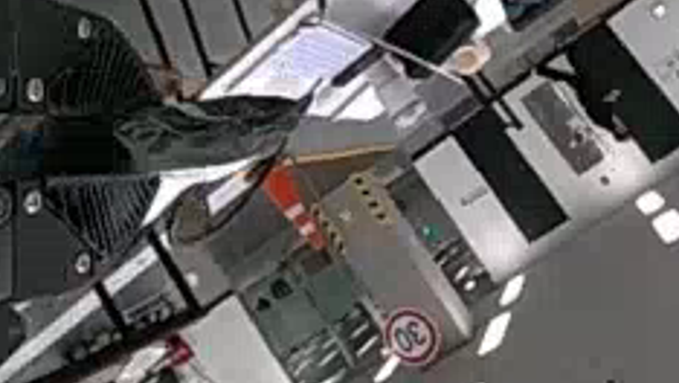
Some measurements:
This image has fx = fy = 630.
Operator: how far away is the spot at pixel 474,155 from the spot at pixel 88,338
Give it in metres.
Robot: 6.24m
Operator: Find the depth of the spot at pixel 88,338. Give it in metres.
Robot: Its depth is about 6.21m.
Operator: how far away is the spot at pixel 517,190 from the camera in this shot
Give it in metres.
Robot: 9.79m or so.
Operator: Where along the depth axis is the spot at pixel 657,126, counting from the camera? Give it in metres.
Robot: 8.90m or so.
Operator: Calculate the distance from the spot at pixel 636,169 to the spot at pixel 517,190. Give it in metres.
Robot: Best guess: 1.76m.
Operator: Which is farther from the spot the photo was taken from, the spot at pixel 636,169 or the spot at pixel 634,282?
Robot: Probably the spot at pixel 636,169.
